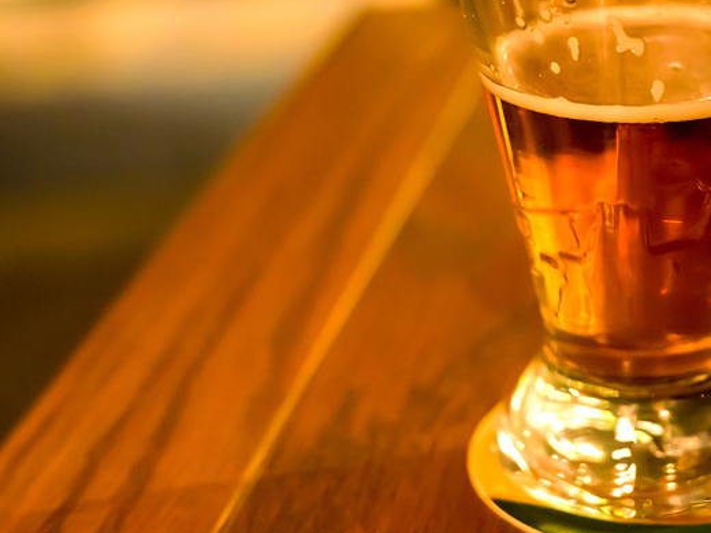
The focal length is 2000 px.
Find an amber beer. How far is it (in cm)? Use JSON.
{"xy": [641, 182], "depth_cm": 46.5}
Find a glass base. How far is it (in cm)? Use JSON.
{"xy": [641, 442], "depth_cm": 49.3}
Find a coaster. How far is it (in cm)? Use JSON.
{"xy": [703, 529], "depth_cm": 47.6}
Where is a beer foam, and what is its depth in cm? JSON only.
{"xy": [639, 111], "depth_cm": 45.7}
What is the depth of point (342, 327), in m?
0.58
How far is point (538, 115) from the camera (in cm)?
46.5
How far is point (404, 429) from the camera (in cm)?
52.4
